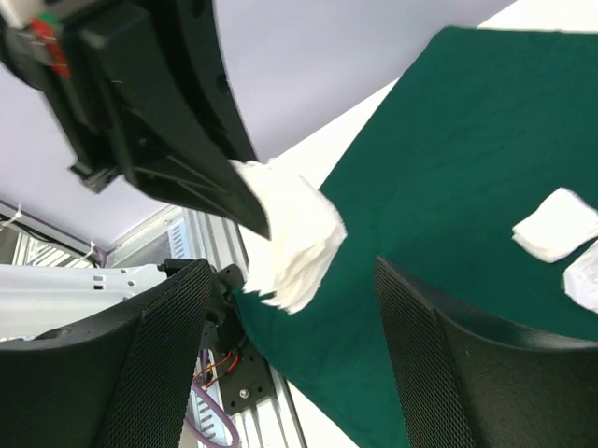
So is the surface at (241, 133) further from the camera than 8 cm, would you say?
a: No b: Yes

b: Yes

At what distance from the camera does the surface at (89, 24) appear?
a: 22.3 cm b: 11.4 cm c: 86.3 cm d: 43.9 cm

b: 11.4 cm

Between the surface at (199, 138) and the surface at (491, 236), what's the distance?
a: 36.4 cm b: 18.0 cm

a: 36.4 cm

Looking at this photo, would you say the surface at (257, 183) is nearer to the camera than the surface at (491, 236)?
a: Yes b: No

a: Yes

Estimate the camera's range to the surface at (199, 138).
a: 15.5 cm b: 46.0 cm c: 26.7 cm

a: 15.5 cm

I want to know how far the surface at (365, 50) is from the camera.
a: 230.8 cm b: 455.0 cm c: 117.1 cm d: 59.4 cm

d: 59.4 cm

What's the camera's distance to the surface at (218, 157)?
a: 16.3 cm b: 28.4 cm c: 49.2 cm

a: 16.3 cm

